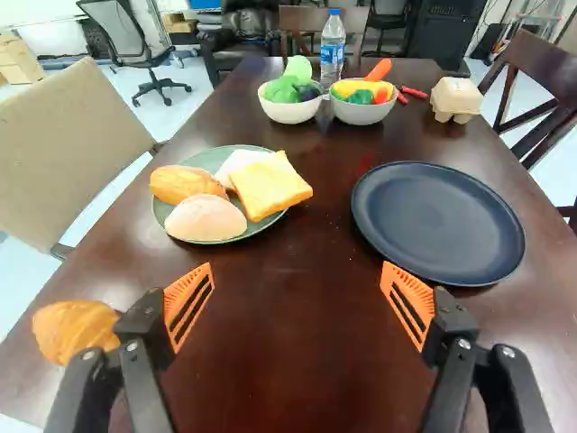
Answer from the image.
As far as I can tell, the green plate at pixel (216, 159) is 0.45 meters from the camera.
Of the egg carton at pixel (456, 97) and the golden croissant at pixel (76, 330), the one nearer the lens is the golden croissant.
The segment joining the golden croissant at pixel (76, 330) and the green plate at pixel (216, 159) has a length of 0.35 meters.
